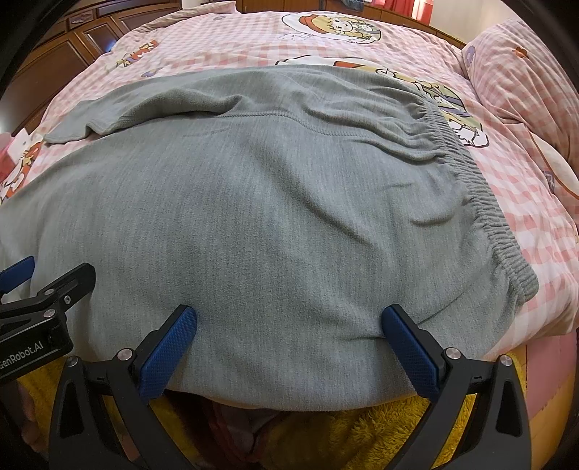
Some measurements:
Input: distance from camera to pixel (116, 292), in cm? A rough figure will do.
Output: 9cm
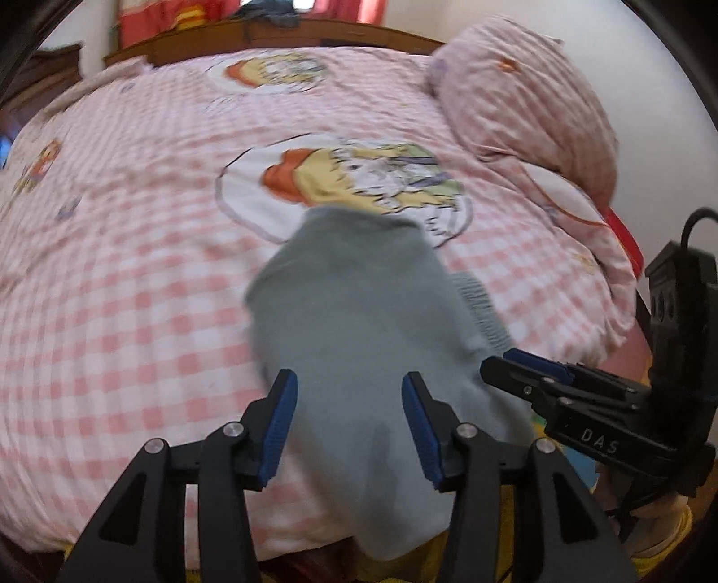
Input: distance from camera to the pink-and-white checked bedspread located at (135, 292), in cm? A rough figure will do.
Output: 19cm
